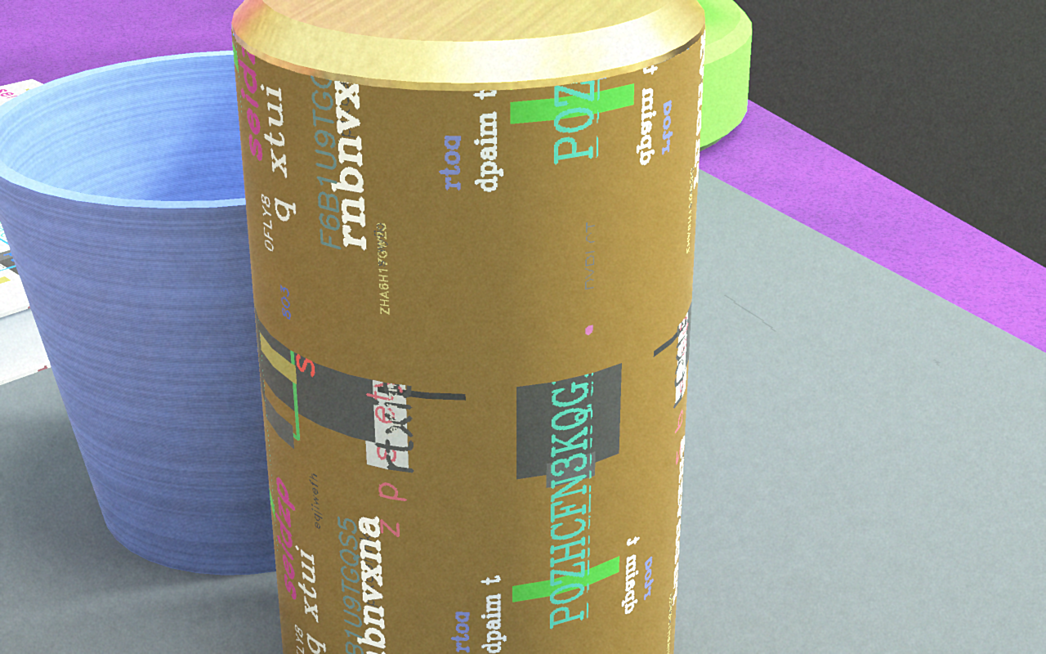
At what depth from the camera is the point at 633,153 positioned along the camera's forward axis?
0.680ft

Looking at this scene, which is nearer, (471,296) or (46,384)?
(471,296)

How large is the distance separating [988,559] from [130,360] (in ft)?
0.546

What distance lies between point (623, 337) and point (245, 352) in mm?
84

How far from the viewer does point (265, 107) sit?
0.210m

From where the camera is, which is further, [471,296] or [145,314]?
[145,314]

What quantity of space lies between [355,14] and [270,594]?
5.18 inches

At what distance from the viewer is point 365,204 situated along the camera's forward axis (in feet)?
0.671

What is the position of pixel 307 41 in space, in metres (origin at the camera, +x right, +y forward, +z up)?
(-0.027, 0.202, 0.036)

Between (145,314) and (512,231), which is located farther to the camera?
(145,314)

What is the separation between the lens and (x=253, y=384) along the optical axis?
11.01 inches

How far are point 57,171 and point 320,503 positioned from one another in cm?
12.0

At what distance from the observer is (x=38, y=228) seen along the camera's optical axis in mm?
270

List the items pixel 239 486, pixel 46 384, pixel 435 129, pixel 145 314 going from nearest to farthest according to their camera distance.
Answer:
pixel 435 129
pixel 145 314
pixel 239 486
pixel 46 384

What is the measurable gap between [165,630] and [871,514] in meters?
0.141

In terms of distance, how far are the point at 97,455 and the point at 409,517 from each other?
0.328 ft

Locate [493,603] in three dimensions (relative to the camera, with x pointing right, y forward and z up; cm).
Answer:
(-0.4, 22.9, -4.0)

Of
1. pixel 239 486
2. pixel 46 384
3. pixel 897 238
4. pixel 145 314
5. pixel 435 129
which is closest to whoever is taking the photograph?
pixel 435 129

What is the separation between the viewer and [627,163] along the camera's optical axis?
0.207 m

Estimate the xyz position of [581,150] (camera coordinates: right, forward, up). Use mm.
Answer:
(7, 202, 22)

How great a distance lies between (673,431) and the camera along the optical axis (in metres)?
0.238

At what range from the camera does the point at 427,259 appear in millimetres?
205

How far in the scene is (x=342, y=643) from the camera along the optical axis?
24.0 cm
